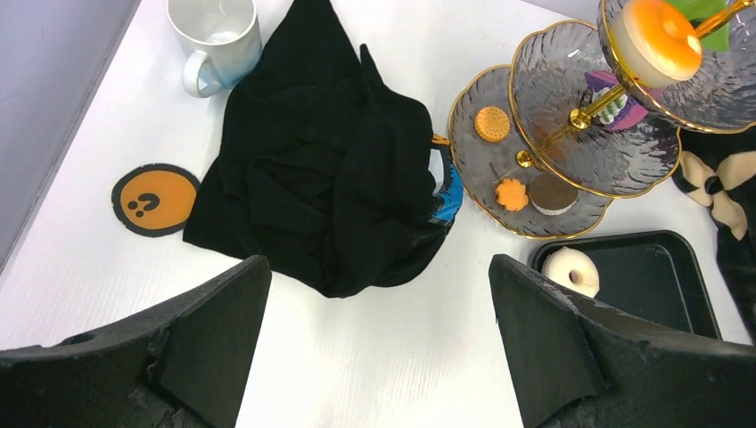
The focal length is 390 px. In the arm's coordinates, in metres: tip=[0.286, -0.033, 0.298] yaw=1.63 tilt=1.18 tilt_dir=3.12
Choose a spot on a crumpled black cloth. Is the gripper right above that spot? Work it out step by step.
Crumpled black cloth: pixel (321, 169)
Going straight down, the gripper lands at: (333, 308)
Gap right in the image: about -0.020 m
Gap up in the image: about 0.135 m
Image right, in the arm's axes = (cos(yaw), sin(yaw)) = (cos(1.63), sin(1.63)) = (-0.059, 0.998)
Image up, in the arm's axes = (-sin(yaw), cos(yaw)) = (-0.998, -0.059)
Move = gap right * image right + gap up * image up = -0.020 * (-0.059, 0.998) + 0.135 * (-0.998, -0.059) = (-0.134, -0.028) m
Goal = tip + move = (0.286, -0.033) + (-0.134, -0.028) = (0.152, -0.061) m
Length of the move = sqrt((-0.134)^2 + (-0.028)^2) = 0.137 m
Lined up (within 0.02 m)? 0.137 >= 0.02, so no
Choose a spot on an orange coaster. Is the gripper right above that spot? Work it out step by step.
Orange coaster: pixel (154, 198)
Going straight down, the gripper lands at: (333, 308)
Gap right in the image: about -0.197 m
Gap up in the image: about 0.115 m
Image right, in the arm's axes = (cos(yaw), sin(yaw)) = (cos(1.63), sin(1.63)) = (-0.059, 0.998)
Image up, in the arm's axes = (-sin(yaw), cos(yaw)) = (-0.998, -0.059)
Move = gap right * image right + gap up * image up = -0.197 * (-0.059, 0.998) + 0.115 * (-0.998, -0.059) = (-0.103, -0.203) m
Goal = tip + move = (0.286, -0.033) + (-0.103, -0.203) = (0.183, -0.236) m
Length of the move = sqrt((-0.103)^2 + (-0.203)^2) = 0.228 m
Lined up (within 0.02 m)? 0.228 >= 0.02, so no
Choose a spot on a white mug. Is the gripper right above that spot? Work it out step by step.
White mug: pixel (217, 31)
Going straight down, the gripper lands at: (333, 308)
Gap right in the image: about -0.143 m
Gap up in the image: about 0.302 m
Image right, in the arm's axes = (cos(yaw), sin(yaw)) = (cos(1.63), sin(1.63)) = (-0.059, 0.998)
Image up, in the arm's axes = (-sin(yaw), cos(yaw)) = (-0.998, -0.059)
Move = gap right * image right + gap up * image up = -0.143 * (-0.059, 0.998) + 0.302 * (-0.998, -0.059) = (-0.293, -0.161) m
Goal = tip + move = (0.286, -0.033) + (-0.293, -0.161) = (-0.007, -0.194) m
Length of the move = sqrt((-0.293)^2 + (-0.161)^2) = 0.334 m
Lined up (within 0.02 m)? 0.334 >= 0.02, so no
